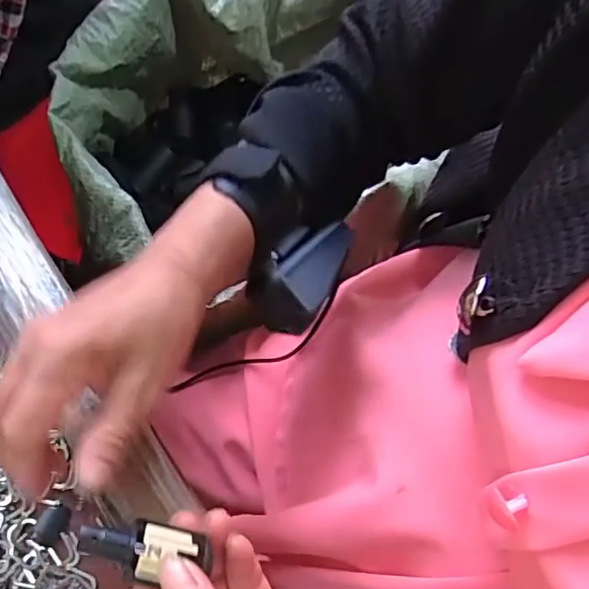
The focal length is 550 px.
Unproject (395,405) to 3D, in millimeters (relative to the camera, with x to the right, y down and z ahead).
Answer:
(49, 61, 305)

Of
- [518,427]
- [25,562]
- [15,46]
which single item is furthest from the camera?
[15,46]

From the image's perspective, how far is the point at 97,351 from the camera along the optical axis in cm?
20.9

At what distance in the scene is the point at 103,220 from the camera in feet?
1.565

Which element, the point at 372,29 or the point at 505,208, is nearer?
the point at 505,208

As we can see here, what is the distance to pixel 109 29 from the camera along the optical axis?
21.49 inches

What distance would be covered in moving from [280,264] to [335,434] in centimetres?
11.9

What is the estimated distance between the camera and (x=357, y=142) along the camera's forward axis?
0.321 m

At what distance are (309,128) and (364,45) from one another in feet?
0.159

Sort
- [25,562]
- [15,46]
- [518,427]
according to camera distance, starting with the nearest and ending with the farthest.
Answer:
1. [518,427]
2. [25,562]
3. [15,46]

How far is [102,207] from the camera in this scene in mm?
473

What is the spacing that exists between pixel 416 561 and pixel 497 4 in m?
0.235

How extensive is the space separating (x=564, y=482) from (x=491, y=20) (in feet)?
0.604

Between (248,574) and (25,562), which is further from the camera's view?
(25,562)

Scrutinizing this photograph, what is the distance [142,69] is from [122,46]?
73 mm

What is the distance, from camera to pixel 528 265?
0.215 metres

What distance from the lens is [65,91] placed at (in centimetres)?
50.2

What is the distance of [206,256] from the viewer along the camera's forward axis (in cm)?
25.3

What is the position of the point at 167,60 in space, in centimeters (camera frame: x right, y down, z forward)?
(-14.5, -23.9, 64.4)

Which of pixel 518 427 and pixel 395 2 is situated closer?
pixel 518 427

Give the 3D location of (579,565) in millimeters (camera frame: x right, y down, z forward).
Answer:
(84, 84, 177)

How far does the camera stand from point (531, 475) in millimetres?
186

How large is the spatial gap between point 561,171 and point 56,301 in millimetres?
241
